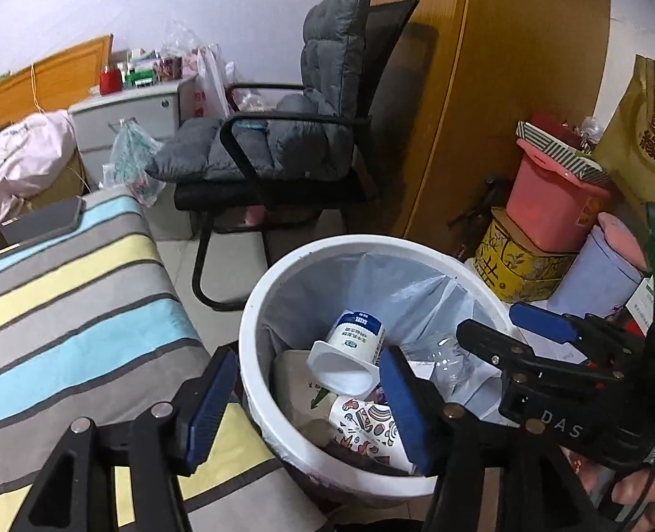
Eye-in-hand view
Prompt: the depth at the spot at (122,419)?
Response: around 13.2 centimeters

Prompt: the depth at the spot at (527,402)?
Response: around 9.3 centimeters

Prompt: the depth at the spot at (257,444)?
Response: around 14.6 centimeters

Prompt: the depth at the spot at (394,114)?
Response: around 67.6 centimeters

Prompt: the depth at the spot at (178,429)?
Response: around 6.3 centimeters

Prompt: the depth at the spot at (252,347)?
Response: around 18.6 centimeters

